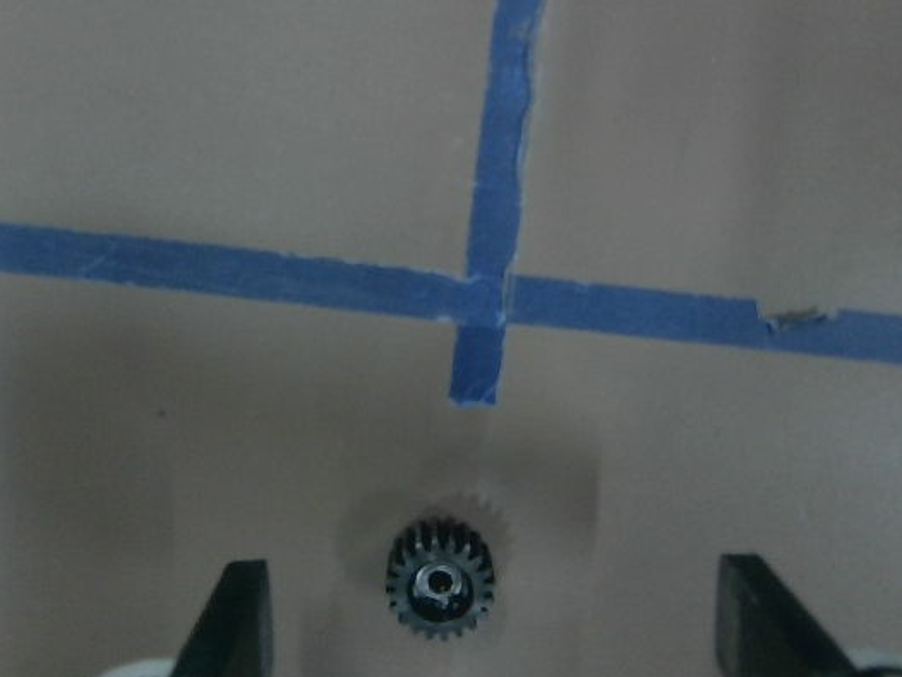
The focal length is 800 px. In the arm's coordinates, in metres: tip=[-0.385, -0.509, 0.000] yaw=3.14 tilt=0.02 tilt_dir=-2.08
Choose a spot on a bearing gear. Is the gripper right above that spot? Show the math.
Bearing gear: pixel (441, 578)
Spot straight below the gripper: (489, 576)
Error right in the image ≈ -0.009 m
Error up in the image ≈ 0.000 m
Image right, in the arm's axes = (cos(yaw), sin(yaw)) = (cos(3.14), sin(3.14)) = (-1.000, 0.002)
Image up, in the arm's axes = (-sin(yaw), cos(yaw)) = (-0.002, -1.000)
Move = error right × image right + error up × image up = -0.009 × (-1.000, 0.002) + 0.000 × (-0.002, -1.000) = (0.009, 0.000) m
Goal = tip + move = (-0.385, -0.509) + (0.009, 0.000) = (-0.376, -0.509) m
Length of the move = √(0.009² + 0.000²) = 0.009 m
Lined up (within 0.02 m)? 0.009 < 0.02, so yes
